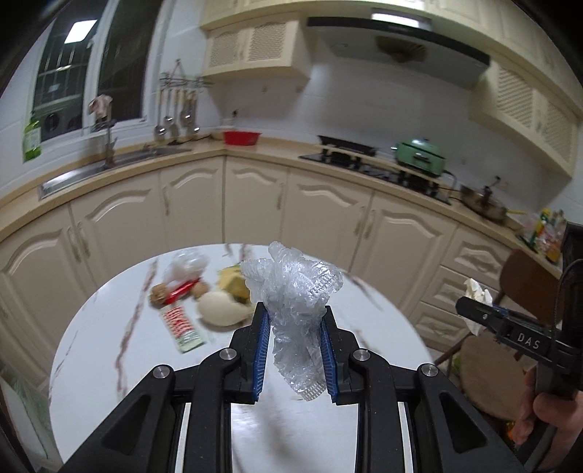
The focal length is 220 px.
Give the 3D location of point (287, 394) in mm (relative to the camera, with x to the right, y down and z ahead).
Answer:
(-6, 151, 236)

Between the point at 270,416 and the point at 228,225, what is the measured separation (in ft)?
4.276

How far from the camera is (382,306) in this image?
1.251 feet

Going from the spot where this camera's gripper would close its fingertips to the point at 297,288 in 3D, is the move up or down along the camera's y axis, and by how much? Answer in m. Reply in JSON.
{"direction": "up", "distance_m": 0.022}

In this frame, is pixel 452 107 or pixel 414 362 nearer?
pixel 414 362

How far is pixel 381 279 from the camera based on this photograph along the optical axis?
3.656 ft

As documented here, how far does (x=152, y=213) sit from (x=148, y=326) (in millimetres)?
821

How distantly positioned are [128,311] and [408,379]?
36.9cm

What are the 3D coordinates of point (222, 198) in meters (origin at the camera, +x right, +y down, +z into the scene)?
(-0.419, -0.376, 1.307)

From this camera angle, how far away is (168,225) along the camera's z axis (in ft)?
3.364

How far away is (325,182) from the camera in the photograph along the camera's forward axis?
3.330ft

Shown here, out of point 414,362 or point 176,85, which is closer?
point 414,362

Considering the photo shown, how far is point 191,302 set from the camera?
332 millimetres

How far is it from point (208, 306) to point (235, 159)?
1.074 metres

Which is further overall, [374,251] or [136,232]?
[374,251]

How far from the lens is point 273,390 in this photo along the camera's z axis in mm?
236

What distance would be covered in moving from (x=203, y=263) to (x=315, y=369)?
1.061 ft

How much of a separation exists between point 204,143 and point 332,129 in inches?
33.09

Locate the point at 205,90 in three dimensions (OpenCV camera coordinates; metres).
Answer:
(-0.657, -1.294, 1.323)

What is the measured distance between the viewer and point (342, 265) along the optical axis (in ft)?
3.877

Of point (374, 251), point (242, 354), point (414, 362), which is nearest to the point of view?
point (242, 354)

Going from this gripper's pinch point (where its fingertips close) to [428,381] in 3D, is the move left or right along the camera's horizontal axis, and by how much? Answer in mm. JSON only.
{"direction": "right", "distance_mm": 47}

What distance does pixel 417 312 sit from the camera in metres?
1.095

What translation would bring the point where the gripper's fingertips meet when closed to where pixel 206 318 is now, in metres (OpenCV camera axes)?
(-0.119, 0.043, 0.170)

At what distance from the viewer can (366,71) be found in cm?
104.7

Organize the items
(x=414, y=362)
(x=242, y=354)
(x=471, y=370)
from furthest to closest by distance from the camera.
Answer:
(x=471, y=370) > (x=414, y=362) > (x=242, y=354)

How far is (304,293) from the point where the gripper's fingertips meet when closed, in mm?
28
